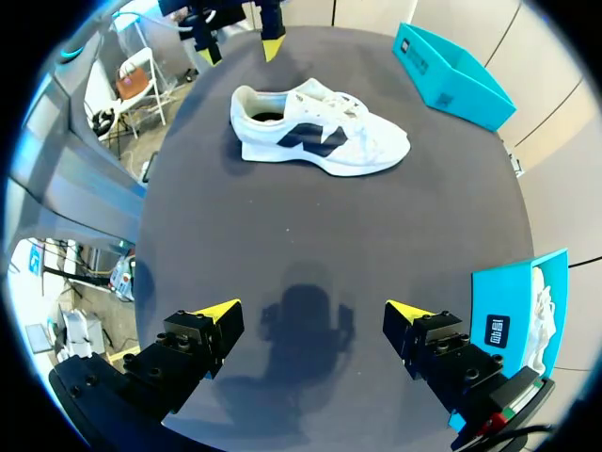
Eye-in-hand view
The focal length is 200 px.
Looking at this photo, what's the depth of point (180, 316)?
Around 7.0cm.
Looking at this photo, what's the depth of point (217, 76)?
Around 38.6cm.
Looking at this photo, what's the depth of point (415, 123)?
Around 34.9cm.
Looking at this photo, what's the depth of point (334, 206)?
Around 29.8cm.
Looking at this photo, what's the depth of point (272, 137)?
Around 25.3cm.
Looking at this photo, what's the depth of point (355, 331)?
Around 25.6cm.
